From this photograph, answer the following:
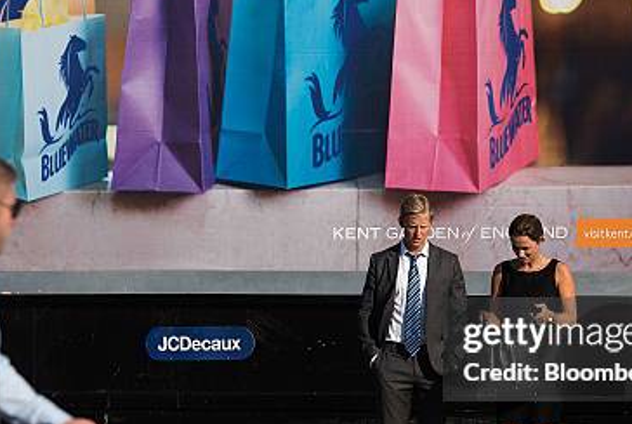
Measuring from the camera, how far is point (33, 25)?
68.9ft

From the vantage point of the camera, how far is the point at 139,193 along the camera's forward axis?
20773 millimetres

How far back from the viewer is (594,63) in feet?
66.2

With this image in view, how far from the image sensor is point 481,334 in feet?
66.7

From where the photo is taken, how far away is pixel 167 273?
20692 mm

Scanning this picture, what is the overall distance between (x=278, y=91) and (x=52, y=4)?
1.33 meters

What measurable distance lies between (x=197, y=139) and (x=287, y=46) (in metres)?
0.66

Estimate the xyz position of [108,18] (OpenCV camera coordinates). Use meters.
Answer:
(-1.03, -0.96, 21.01)

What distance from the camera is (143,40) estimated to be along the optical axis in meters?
20.9

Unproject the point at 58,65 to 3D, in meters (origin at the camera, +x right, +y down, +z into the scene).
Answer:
(-1.27, -0.73, 20.98)

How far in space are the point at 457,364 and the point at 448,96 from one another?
1.30m

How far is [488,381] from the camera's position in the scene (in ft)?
66.8

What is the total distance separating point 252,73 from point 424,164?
99cm

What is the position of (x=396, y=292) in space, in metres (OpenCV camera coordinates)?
(0.38, 0.38, 19.78)

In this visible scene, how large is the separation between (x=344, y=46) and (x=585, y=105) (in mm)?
1220

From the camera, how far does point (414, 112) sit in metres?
20.2

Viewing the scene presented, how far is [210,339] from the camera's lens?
20.9 metres

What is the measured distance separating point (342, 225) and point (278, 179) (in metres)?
0.38
